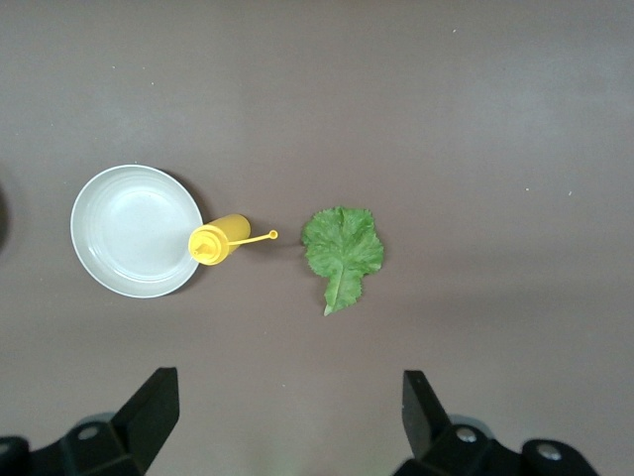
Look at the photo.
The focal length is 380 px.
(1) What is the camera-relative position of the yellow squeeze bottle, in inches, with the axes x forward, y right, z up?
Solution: [17.0, -4.6, 0.0]
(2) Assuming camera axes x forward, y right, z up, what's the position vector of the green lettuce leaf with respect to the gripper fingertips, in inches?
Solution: [16.0, 1.9, 1.8]
